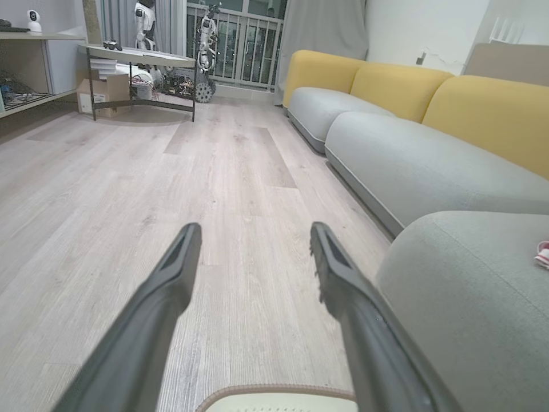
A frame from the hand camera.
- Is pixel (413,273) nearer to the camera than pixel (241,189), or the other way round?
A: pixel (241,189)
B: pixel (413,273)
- B
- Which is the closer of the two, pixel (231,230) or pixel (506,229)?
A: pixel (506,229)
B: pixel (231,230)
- A
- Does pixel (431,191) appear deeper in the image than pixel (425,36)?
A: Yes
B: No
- B
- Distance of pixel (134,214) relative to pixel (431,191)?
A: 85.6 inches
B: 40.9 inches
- B
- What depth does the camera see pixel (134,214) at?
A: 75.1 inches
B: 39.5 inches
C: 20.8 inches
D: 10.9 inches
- B
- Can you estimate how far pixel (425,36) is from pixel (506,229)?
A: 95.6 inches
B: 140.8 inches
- A
